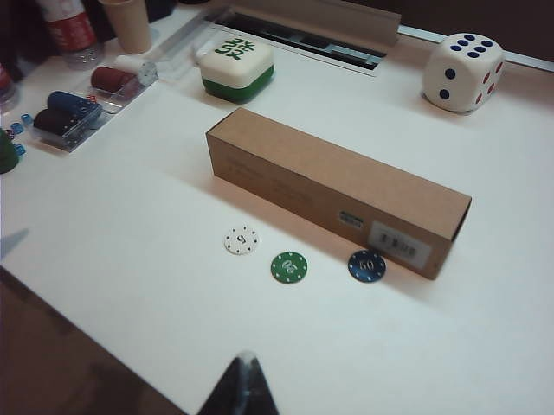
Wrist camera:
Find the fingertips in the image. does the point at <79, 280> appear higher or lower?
In the image, the point at <79, 280> appears higher than the fingertips.
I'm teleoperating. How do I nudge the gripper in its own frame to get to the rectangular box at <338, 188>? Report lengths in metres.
Go 0.06 metres to the right, 0.11 metres down and 0.29 metres forward.
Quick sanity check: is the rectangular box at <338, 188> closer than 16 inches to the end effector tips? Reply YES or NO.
YES.
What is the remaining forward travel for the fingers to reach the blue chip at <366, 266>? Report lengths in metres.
The blue chip at <366, 266> is 0.26 metres ahead.
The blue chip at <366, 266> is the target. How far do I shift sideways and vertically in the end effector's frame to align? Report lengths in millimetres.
To line the gripper up with the blue chip at <366, 266> in its own frame, it should move 92 millimetres to the right and 187 millimetres down.
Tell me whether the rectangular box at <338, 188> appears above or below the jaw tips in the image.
The rectangular box at <338, 188> appears above the jaw tips in the image.
